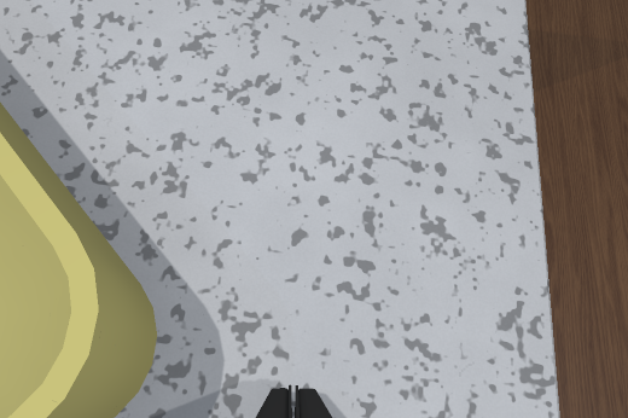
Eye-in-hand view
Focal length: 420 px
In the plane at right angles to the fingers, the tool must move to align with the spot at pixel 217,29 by 2.7cm left and 10.4cm up.
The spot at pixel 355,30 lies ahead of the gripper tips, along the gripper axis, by 8.6cm.
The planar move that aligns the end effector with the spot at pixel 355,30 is 2.5cm right and 10.5cm up.
